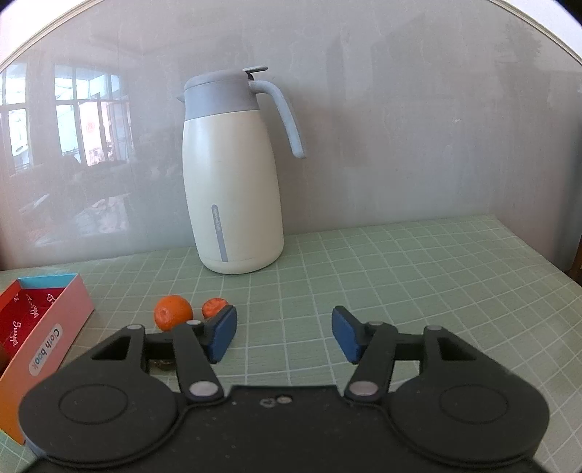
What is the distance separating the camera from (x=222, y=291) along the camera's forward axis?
0.329 metres

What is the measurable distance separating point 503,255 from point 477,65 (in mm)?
378

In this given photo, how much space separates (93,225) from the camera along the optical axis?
44.9 cm

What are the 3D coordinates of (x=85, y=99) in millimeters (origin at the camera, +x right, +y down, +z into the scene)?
(-368, -275, 345)

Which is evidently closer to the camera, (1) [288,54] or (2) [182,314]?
(2) [182,314]

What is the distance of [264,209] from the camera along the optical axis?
1.110 feet

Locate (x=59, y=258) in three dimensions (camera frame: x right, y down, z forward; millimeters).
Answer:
(-523, 23, 471)

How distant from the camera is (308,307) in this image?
0.946 feet

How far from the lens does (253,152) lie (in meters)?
0.307

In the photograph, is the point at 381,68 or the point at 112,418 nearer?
the point at 112,418

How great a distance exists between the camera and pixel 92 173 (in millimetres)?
406

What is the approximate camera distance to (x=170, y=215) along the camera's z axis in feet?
1.485

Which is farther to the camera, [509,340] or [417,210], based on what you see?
[417,210]

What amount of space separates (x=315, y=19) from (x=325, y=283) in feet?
1.350

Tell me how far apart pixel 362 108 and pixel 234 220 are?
0.279 meters

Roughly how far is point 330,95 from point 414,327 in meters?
0.355

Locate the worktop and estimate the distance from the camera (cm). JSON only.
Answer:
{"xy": [418, 276], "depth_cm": 31.5}

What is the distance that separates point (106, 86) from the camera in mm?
341
